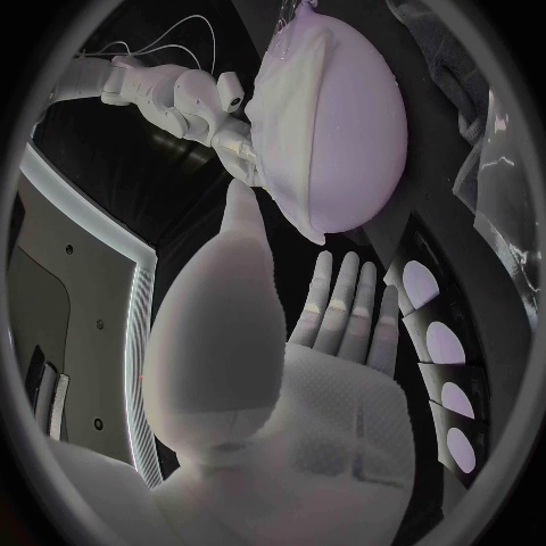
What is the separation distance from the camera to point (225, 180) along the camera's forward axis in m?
1.15

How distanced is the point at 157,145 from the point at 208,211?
58.2cm

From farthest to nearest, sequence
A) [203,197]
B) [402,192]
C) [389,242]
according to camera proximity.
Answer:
[203,197] > [389,242] > [402,192]

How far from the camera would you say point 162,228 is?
4.178ft

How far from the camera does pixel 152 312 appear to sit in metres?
1.17

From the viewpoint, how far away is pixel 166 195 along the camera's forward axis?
41.78 inches

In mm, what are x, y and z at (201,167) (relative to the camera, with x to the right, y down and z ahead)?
(-571, -668, 1025)

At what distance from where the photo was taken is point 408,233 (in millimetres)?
157

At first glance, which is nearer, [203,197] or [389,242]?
[389,242]

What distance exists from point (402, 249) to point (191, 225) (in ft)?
4.59

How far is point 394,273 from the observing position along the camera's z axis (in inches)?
9.03

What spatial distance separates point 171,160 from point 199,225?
0.48 m

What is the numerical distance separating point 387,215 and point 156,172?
141.2 centimetres

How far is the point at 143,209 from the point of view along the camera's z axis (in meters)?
1.06

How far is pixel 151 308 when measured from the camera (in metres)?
1.21

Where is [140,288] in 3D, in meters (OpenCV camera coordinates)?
(-1.289, 0.110, 1.149)

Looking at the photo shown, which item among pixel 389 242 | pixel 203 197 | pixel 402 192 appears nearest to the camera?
pixel 402 192

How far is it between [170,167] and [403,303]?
4.697 feet

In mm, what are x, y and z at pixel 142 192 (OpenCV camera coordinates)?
(-1111, -548, 948)

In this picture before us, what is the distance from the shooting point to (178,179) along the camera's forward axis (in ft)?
3.32

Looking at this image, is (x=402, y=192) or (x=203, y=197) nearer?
(x=402, y=192)

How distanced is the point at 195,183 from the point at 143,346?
1.20m
